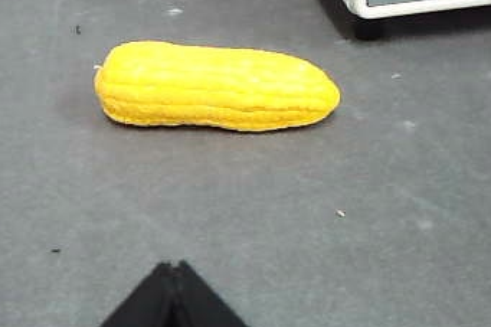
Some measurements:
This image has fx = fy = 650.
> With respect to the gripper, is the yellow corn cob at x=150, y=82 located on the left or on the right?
left
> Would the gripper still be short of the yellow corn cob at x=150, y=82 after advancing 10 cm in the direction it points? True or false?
true
